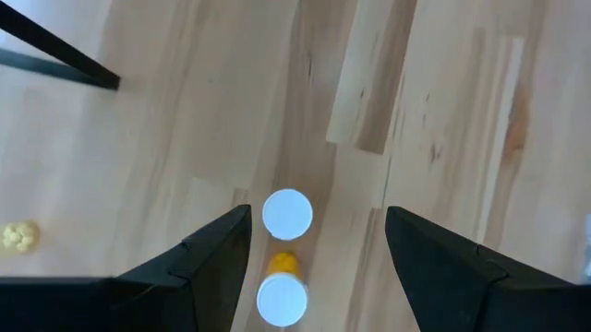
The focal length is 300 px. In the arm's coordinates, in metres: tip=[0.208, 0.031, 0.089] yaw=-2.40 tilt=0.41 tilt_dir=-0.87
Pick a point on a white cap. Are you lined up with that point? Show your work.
White cap: pixel (288, 213)
Where the gripper would land: (316, 211)
Error right in the picture ≈ -0.013 m
Error up in the picture ≈ -0.001 m
Picture right, in the arm's axes = (cos(yaw), sin(yaw)) = (cos(-2.40), sin(-2.40)) = (-0.737, -0.675)
Picture up, in the arm's axes = (-sin(yaw), cos(yaw)) = (0.675, -0.737)
Move = error right × picture right + error up × picture up = -0.013 × (-0.737, -0.675) + (-0.001) × (0.675, -0.737) = (0.009, 0.010) m
Goal = tip + move = (0.208, 0.031) + (0.009, 0.010) = (0.217, 0.041) m
Distance to move = √(0.009² + 0.010²) = 0.013 m
Lined up (within 0.02 m)? 0.013 < 0.02, so yes
